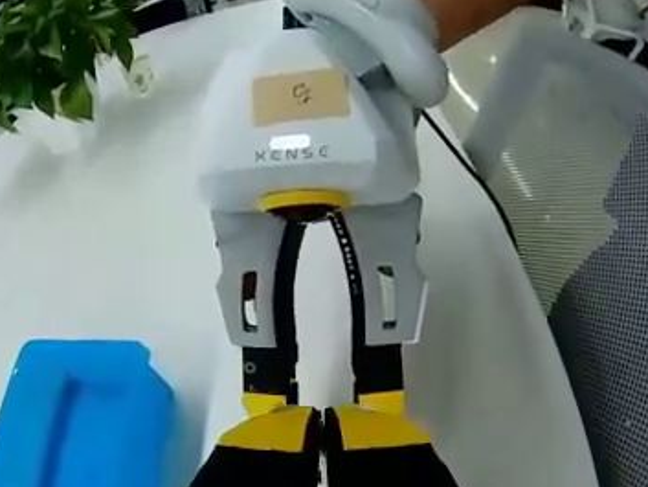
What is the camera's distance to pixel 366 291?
0.160 m

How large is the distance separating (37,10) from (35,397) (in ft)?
1.958

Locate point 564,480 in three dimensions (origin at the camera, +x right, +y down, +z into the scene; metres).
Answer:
(0.139, 0.138, 0.161)

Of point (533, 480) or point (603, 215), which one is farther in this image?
point (603, 215)

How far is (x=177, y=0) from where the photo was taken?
5.237 feet

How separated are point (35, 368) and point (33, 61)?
18.67 inches

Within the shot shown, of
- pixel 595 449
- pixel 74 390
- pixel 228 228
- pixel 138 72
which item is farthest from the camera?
pixel 138 72

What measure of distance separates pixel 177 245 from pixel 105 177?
238 millimetres

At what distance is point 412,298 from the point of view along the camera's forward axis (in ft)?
0.525

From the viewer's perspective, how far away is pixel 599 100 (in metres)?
0.248

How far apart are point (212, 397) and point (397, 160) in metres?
0.209

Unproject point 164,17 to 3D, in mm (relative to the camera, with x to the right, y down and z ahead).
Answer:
(-833, -1172, 1649)

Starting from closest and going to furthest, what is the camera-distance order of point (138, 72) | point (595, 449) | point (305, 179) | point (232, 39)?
point (305, 179) < point (595, 449) < point (138, 72) < point (232, 39)

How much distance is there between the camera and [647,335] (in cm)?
17.9

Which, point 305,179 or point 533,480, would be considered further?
point 533,480

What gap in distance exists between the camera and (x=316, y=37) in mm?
99

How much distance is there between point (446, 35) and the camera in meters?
0.185

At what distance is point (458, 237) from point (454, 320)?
83mm

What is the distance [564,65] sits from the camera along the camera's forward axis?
0.275 meters

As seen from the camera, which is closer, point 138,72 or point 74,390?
point 74,390

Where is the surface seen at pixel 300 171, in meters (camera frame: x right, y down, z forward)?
(-0.006, -0.018, 0.097)

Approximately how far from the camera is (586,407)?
0.215 meters

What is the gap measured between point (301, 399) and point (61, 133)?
677 millimetres
